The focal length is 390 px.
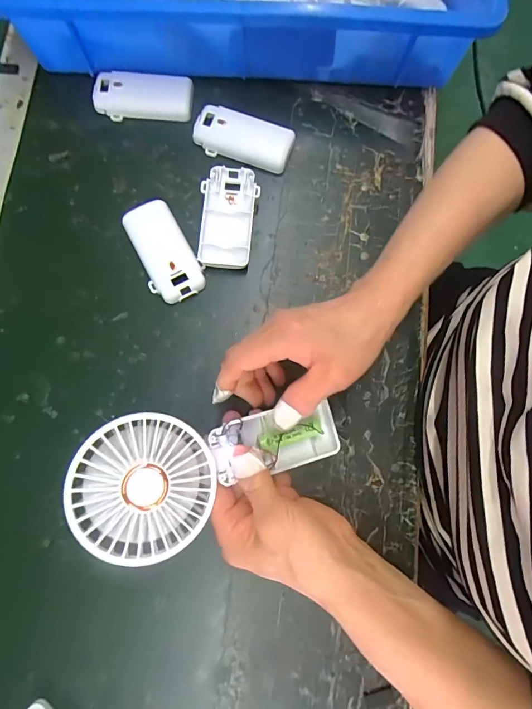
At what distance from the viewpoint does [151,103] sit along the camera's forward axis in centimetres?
38.4

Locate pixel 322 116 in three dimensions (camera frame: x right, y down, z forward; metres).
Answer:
(0.056, -0.236, 0.388)

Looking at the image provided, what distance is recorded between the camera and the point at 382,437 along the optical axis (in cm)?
33.0

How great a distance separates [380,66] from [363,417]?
0.326 metres

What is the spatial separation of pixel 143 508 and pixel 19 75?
1.450 feet

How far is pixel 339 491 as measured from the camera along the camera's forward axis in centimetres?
32.1

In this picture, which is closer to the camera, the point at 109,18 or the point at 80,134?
the point at 109,18

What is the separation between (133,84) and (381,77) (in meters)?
0.241

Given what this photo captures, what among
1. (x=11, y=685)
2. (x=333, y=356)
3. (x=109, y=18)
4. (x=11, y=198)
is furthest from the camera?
(x=11, y=198)

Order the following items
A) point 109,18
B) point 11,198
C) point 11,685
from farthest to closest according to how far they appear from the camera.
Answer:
point 11,198 > point 109,18 > point 11,685

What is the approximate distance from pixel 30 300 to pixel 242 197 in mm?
210

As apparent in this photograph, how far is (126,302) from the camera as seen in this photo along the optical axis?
34.8 centimetres

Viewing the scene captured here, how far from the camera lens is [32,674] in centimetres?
29.3

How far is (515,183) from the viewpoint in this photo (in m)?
0.279

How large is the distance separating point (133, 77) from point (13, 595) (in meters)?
0.466

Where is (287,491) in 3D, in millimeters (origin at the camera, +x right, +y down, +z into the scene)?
(16, 103, 295)

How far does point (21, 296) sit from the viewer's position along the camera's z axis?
34.5cm

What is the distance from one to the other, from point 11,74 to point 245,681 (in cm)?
58.9

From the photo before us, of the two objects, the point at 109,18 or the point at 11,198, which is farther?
the point at 11,198

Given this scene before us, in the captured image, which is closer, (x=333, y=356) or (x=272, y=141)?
(x=333, y=356)

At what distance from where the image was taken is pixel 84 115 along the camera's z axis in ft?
1.268

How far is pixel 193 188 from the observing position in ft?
1.216

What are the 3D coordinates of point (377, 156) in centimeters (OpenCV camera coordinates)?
(10.9, -19.2, 38.0)
